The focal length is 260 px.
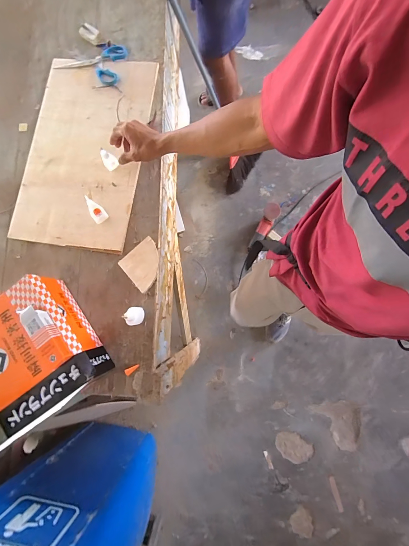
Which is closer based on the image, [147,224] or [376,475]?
[147,224]

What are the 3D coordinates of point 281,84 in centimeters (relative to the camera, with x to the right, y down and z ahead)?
(9.1, -22.2, 31.0)

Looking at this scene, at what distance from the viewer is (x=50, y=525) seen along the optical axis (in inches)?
28.07

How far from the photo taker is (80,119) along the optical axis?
0.691m

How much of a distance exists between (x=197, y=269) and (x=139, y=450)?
86.1 cm

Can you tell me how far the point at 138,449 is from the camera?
3.741ft

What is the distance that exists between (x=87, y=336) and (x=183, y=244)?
902mm

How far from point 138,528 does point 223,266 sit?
114.8 centimetres

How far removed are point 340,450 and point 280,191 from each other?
129.2 cm

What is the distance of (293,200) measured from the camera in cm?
138.9

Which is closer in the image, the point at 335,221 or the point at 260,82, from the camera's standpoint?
the point at 335,221

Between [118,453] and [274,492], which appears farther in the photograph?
[274,492]

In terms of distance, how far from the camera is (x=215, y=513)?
3.969 feet

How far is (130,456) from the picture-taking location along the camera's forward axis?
1.083 meters

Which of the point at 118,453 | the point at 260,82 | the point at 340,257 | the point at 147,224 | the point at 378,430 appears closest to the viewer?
the point at 340,257

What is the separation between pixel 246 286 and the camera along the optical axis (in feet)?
2.308

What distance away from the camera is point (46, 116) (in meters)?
0.696

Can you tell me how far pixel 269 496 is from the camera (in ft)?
3.983

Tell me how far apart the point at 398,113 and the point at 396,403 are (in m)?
1.451

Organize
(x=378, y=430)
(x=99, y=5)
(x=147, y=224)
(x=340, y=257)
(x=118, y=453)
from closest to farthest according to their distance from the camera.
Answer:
(x=340, y=257)
(x=147, y=224)
(x=99, y=5)
(x=118, y=453)
(x=378, y=430)

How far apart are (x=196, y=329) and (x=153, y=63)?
3.521 feet

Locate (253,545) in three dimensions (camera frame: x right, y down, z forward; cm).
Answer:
(21.5, 119.7, 115.9)

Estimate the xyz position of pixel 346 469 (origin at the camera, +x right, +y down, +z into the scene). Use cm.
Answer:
(65.1, 90.1, 120.8)
